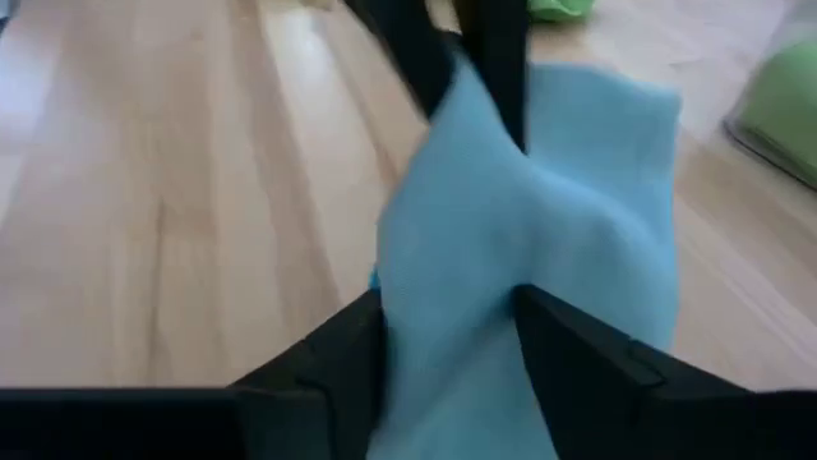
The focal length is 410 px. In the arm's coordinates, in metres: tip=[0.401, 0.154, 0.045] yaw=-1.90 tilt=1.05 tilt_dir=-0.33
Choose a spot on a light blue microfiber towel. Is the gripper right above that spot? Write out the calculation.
Light blue microfiber towel: pixel (503, 219)
Spot straight below the gripper: (450, 302)
Gap right in the image ≈ 0.010 m
Gap up in the image ≈ 0.007 m
Image right, in the arm's axes = (cos(yaw), sin(yaw)) = (cos(-1.90), sin(-1.90)) = (-0.323, -0.946)
Image up, in the arm's axes = (-sin(yaw), cos(yaw)) = (0.946, -0.323)
Move = gap right * image right + gap up * image up = 0.010 * (-0.323, -0.946) + 0.007 * (0.946, -0.323) = (0.003, -0.012) m
New position = tip + move = (0.401, 0.154) + (0.003, -0.012) = (0.404, 0.142) m
Length of the move = sqrt(0.003^2 + (-0.012)^2) = 0.012 m
Lined up (within 0.02 m)? 0.012 < 0.02, so yes
